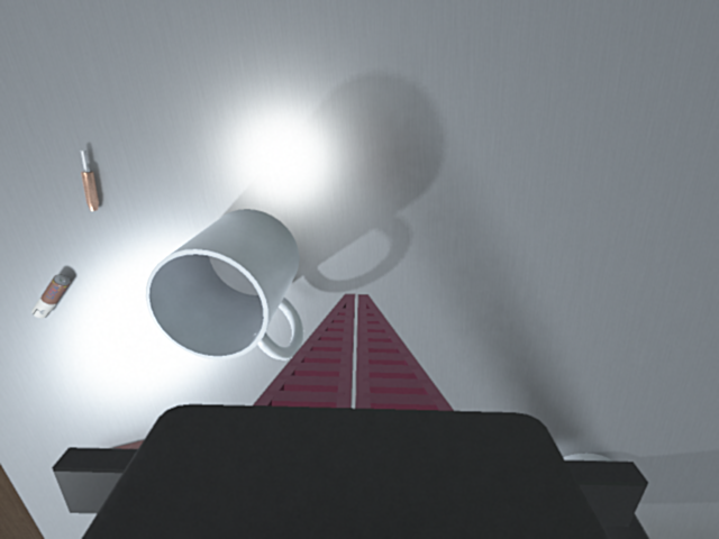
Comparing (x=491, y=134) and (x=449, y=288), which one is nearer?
(x=491, y=134)

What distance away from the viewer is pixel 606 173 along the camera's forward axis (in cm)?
30.7

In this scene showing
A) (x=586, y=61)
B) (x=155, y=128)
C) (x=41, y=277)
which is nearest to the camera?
(x=586, y=61)

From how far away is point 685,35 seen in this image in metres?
0.268

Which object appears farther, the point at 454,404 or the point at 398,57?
the point at 454,404

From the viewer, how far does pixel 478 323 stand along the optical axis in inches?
14.49

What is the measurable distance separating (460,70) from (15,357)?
0.522 meters

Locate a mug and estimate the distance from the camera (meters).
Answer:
(221, 294), 0.350 meters

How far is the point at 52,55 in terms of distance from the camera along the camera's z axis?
0.988 ft

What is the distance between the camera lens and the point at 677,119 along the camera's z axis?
0.947 ft

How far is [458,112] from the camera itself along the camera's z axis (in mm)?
297

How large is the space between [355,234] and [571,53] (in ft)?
0.671

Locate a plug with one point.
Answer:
(89, 183)

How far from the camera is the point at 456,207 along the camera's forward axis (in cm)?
32.6

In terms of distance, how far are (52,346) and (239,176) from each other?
28.6 cm

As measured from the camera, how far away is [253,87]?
11.81 inches

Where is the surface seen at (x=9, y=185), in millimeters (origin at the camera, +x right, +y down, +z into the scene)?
(-307, -73, 346)

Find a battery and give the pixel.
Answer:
(51,295)

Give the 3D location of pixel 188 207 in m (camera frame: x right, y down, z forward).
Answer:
(-0.149, -0.054, 0.342)

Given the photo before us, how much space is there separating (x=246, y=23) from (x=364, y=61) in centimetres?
8.8
